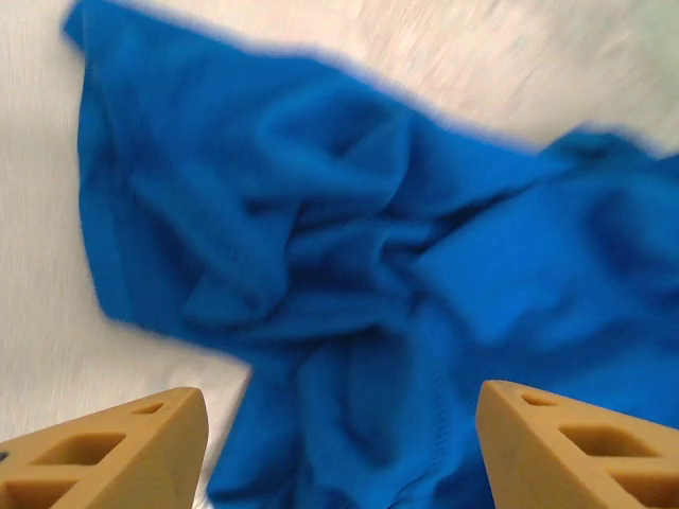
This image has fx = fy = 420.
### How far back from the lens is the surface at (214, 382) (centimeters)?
I'd estimate 16.3 centimeters.

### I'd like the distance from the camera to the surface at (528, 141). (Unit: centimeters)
Roughly 24.7 centimeters.

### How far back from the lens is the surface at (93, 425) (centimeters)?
Estimated at 7.4 centimeters.

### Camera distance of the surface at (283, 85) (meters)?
It's roughly 0.174 meters from the lens.

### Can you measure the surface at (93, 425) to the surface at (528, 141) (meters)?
~0.255 meters

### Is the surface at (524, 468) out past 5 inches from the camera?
No.

